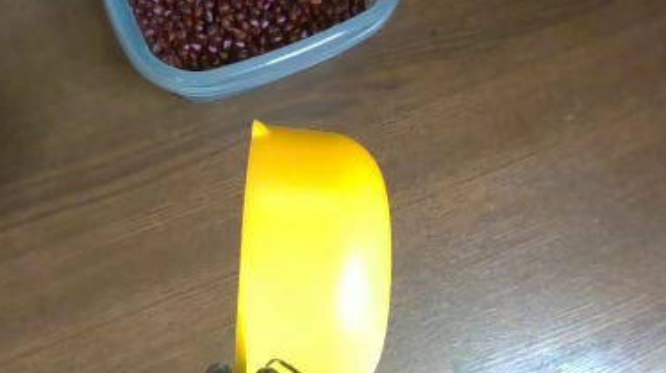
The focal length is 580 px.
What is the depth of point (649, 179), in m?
0.38
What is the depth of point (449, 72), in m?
0.39
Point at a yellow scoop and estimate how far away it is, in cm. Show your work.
Pixel: (315, 281)
Edge pixels: (242, 260), (390, 269)
Span in pixels = √((390 − 242)² + (269 − 260)²) = 148 px
Physical span ≈ 2.6 cm
Depth = focal length × physical span / span in pixels = 580 × 2.6 / 148 = 10.2 cm
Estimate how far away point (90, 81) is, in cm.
37.6
